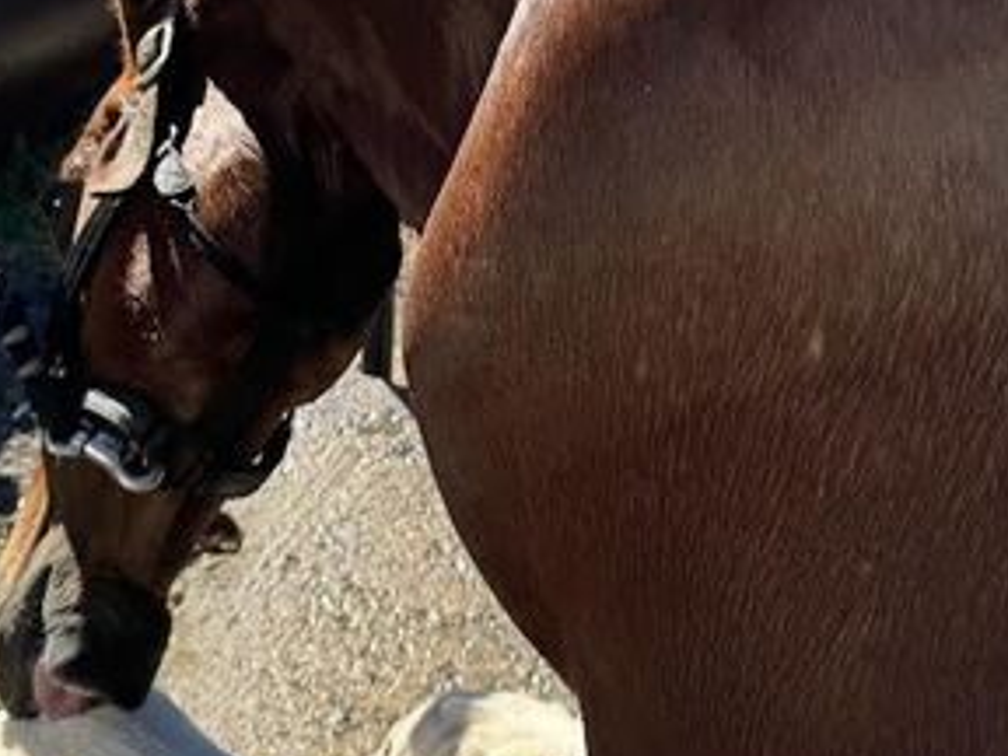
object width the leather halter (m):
0.2
